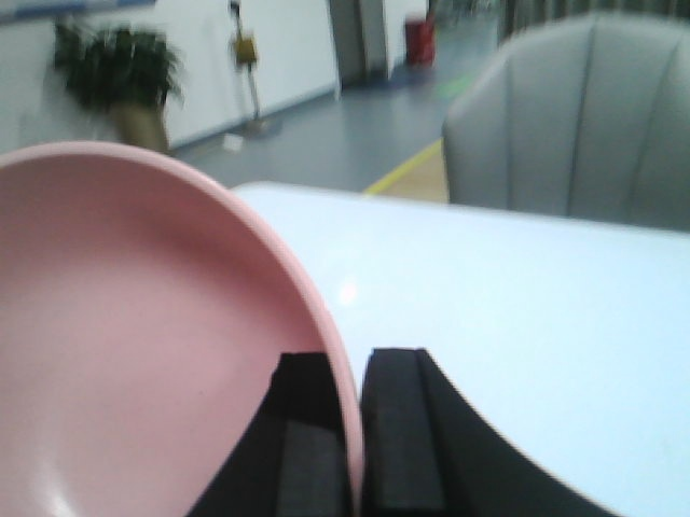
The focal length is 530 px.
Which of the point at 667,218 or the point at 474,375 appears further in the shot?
the point at 667,218

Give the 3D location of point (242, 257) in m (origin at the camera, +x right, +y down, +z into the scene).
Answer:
(-0.026, 0.003, 0.137)

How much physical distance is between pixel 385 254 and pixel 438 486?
0.519 m

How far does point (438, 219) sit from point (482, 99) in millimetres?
449

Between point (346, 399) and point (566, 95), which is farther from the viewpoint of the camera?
point (566, 95)

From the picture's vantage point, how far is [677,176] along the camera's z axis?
86.1 centimetres

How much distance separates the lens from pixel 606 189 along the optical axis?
989 mm

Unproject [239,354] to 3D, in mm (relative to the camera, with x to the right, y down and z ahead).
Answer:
(-29, 31, 152)

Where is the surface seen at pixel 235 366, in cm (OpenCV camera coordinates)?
(-3.0, 3.5, 15.2)

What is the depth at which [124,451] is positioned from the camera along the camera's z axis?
155 millimetres

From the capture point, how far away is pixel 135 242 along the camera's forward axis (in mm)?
144

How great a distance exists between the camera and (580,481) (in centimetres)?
32.2

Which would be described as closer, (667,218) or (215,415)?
(215,415)

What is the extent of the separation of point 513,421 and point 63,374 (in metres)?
0.305

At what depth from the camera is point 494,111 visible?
1018mm

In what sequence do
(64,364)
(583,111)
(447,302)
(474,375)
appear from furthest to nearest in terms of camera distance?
(583,111), (447,302), (474,375), (64,364)

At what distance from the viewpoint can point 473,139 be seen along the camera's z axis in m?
1.020

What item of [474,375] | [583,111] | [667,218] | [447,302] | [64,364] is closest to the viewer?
[64,364]

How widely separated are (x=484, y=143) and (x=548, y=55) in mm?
193

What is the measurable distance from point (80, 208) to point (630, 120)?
3.287ft

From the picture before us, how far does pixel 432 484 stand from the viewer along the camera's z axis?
80 millimetres

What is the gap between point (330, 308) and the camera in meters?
0.518
